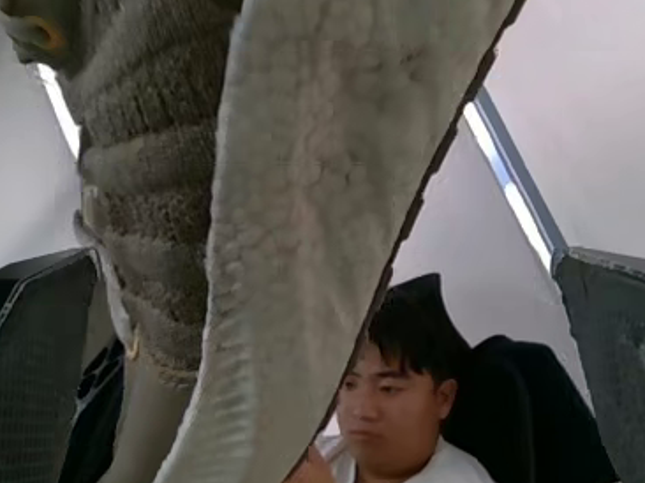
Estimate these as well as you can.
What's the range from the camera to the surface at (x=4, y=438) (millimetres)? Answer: 70
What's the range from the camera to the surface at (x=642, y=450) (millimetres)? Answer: 84
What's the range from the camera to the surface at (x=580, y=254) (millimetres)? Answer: 101
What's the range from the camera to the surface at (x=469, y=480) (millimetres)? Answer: 926
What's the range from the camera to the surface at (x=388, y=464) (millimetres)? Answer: 942
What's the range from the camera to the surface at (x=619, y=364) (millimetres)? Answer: 89
